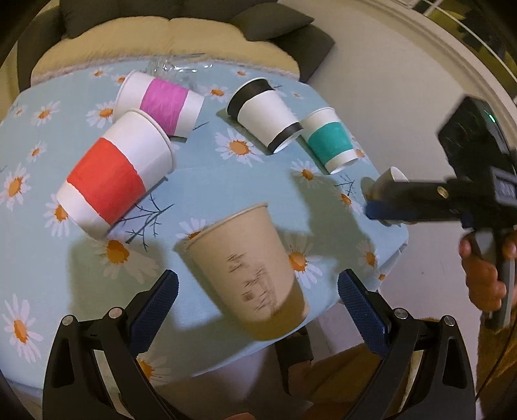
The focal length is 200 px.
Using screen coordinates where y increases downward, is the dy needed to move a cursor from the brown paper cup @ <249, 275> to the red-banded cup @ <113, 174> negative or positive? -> Negative
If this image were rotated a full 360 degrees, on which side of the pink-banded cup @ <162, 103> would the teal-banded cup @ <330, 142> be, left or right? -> Right
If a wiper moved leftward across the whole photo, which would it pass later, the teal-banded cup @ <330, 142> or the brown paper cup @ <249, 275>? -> The brown paper cup
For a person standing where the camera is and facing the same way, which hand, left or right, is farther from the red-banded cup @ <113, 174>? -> Right
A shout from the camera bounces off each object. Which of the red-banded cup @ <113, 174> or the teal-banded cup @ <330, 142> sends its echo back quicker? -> The red-banded cup
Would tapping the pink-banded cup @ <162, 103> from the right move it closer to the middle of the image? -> No
